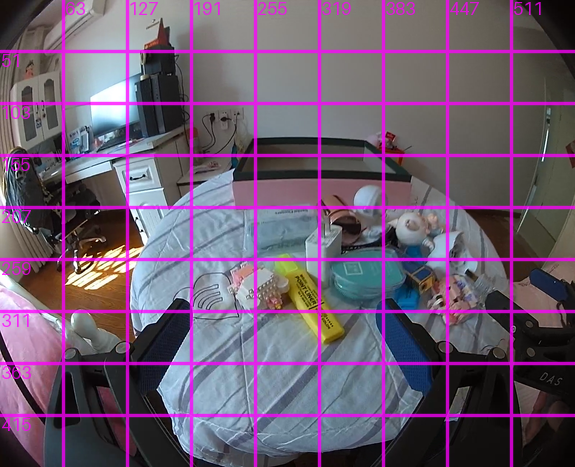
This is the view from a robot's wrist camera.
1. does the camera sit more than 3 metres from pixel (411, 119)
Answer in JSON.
{"estimate": false}
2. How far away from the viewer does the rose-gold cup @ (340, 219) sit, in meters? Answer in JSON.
{"estimate_m": 0.245}
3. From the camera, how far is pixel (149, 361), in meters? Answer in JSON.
{"estimate_m": 0.063}
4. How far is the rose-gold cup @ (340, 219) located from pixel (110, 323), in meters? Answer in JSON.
{"estimate_m": 1.288}
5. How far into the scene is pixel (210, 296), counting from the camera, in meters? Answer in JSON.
{"estimate_m": 0.201}
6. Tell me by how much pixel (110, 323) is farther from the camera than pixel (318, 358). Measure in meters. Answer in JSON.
{"estimate_m": 0.724}
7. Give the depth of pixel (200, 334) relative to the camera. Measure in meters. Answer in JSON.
{"estimate_m": 0.167}
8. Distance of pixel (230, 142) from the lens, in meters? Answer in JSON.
{"estimate_m": 1.400}
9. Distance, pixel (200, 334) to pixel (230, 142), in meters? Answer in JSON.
{"estimate_m": 1.464}
